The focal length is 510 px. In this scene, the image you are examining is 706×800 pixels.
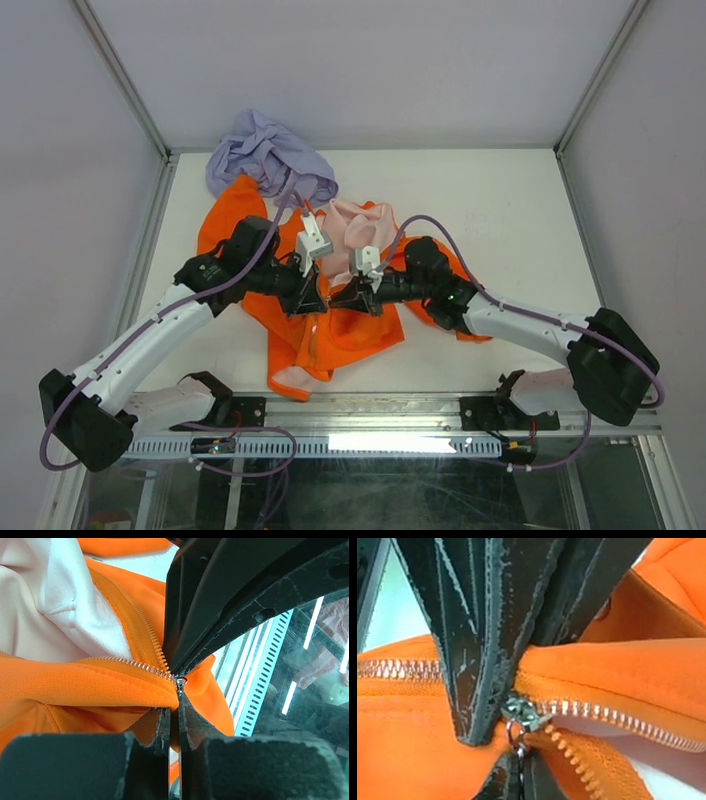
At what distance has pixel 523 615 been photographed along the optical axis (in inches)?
4.53

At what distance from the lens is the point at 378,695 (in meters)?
0.17

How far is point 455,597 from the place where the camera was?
0.451 feet

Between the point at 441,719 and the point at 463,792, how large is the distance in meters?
0.03

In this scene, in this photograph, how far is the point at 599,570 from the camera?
0.12 metres

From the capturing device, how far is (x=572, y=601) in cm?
11.8

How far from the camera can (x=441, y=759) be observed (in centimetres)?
16.3

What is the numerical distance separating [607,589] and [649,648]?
0.77 inches

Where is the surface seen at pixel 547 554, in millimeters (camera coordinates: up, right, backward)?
(23, 3, -106)

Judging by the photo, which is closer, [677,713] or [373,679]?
[677,713]

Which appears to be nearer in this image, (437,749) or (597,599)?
(597,599)

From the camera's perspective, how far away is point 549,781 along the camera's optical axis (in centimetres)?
11.6

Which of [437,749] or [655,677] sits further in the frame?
[437,749]

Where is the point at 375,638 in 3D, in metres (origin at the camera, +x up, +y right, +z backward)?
(0.023, -0.122, -0.399)

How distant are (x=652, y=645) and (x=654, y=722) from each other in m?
0.02

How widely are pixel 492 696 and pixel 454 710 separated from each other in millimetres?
19

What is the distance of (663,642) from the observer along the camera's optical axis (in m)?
0.13

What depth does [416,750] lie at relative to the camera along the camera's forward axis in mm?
166

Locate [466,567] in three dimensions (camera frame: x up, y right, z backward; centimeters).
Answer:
(2.4, -1.6, -12.5)

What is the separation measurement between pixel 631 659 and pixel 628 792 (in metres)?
0.03

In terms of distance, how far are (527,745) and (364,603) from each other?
0.32 meters
